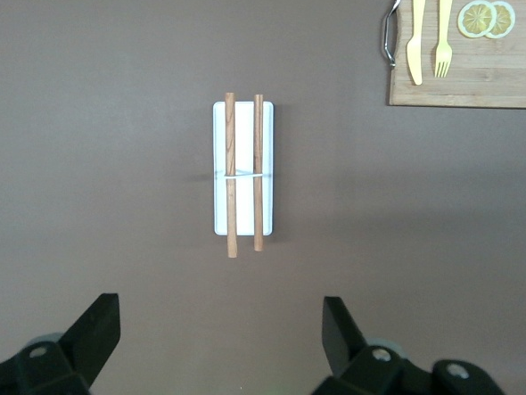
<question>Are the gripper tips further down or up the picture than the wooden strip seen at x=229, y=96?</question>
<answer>Down.</answer>
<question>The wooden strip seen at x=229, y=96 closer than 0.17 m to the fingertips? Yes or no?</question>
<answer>No.</answer>
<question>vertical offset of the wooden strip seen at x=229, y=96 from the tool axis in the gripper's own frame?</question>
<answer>Up 0.157 m.</answer>
